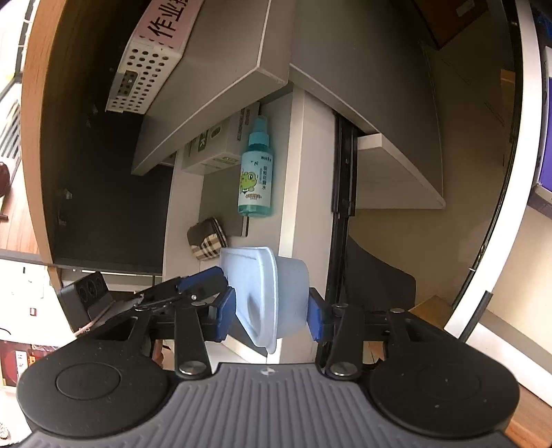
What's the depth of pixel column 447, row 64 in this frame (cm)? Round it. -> Roughly 48 centimeters
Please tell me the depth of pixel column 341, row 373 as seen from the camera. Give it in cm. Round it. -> Roughly 5 centimeters
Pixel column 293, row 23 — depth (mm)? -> Roughly 151 millimeters
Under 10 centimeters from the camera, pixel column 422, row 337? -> Yes
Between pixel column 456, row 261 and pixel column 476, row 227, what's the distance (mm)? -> Roughly 92 millimeters
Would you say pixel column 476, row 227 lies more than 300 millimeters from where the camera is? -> Yes
